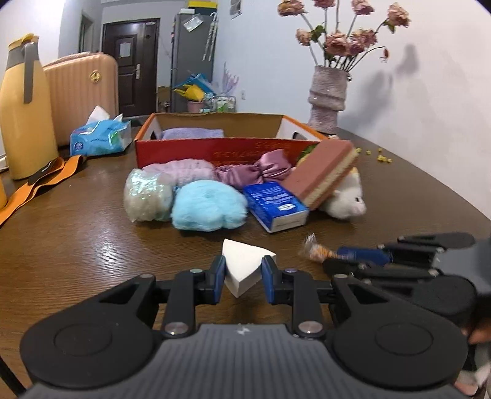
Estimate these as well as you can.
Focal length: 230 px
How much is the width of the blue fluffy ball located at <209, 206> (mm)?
Approx. 80 mm
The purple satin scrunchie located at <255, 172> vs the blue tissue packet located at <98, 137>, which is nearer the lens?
The purple satin scrunchie
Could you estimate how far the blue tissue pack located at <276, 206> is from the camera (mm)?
Approx. 260 mm
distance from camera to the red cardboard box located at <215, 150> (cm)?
Approx. 32.2 cm
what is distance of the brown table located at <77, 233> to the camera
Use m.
Approx. 0.218 m
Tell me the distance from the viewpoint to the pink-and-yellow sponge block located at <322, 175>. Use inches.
Approx. 10.2 in
